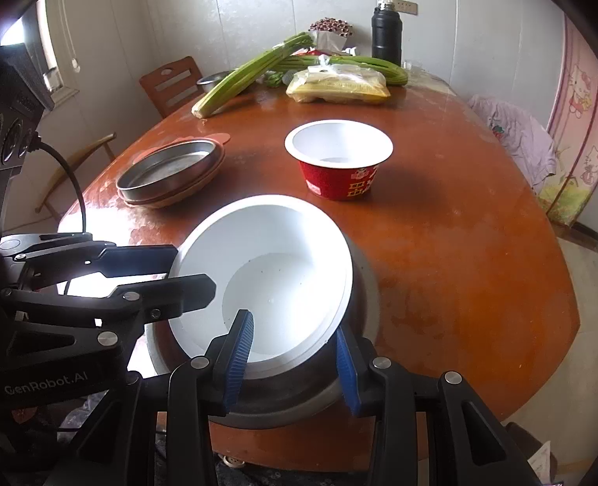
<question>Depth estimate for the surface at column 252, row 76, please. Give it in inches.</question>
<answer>The depth is 18.6 inches.</answer>
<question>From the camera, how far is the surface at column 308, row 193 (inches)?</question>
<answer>10.1 inches.</answer>
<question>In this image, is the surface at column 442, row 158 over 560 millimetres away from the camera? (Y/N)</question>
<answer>N</answer>
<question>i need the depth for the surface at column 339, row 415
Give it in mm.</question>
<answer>123 millimetres from the camera.</answer>
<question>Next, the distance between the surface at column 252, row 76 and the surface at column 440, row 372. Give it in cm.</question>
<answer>approx 63.7 centimetres</answer>
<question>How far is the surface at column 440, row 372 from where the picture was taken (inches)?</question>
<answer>Maybe 5.1 inches.</answer>
